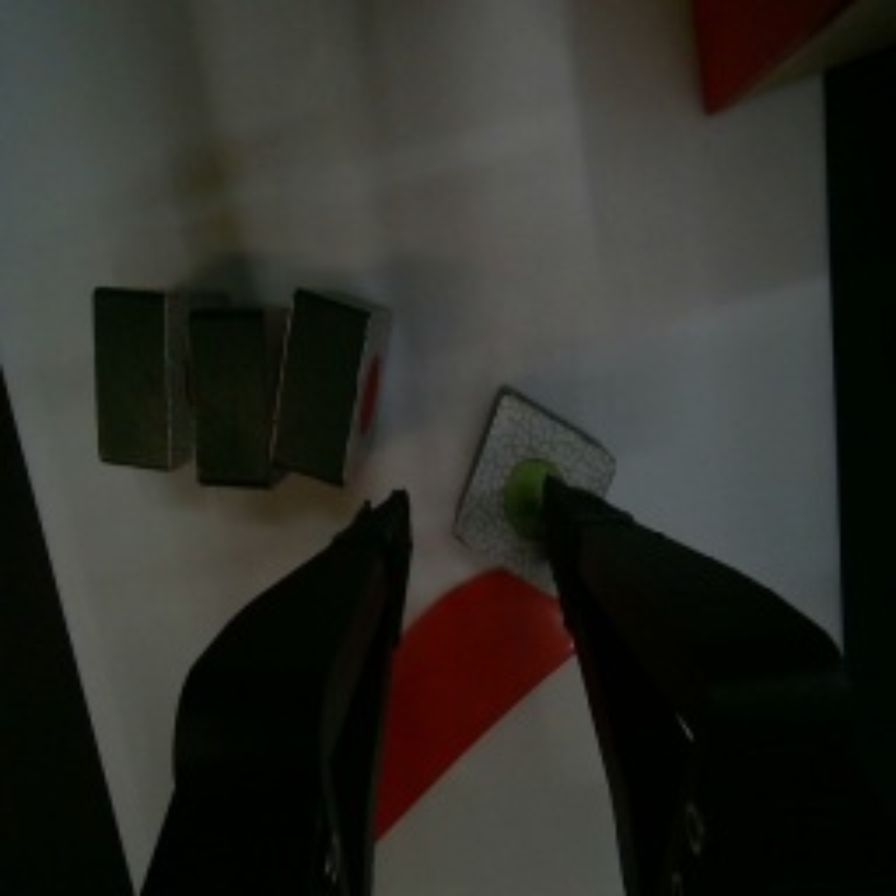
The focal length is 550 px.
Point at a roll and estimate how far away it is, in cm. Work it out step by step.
Location: (229, 379)
Edges: (190, 397), (274, 397)
Apparent span = 274 − 190 = 84 px
Actual span ≈ 2.4 cm
Distance from the camera = focal length × actual span / apparent span = 550 × 2.4 / 84 = 15.7 cm
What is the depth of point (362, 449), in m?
0.172
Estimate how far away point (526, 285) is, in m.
0.176
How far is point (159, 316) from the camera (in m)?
0.150
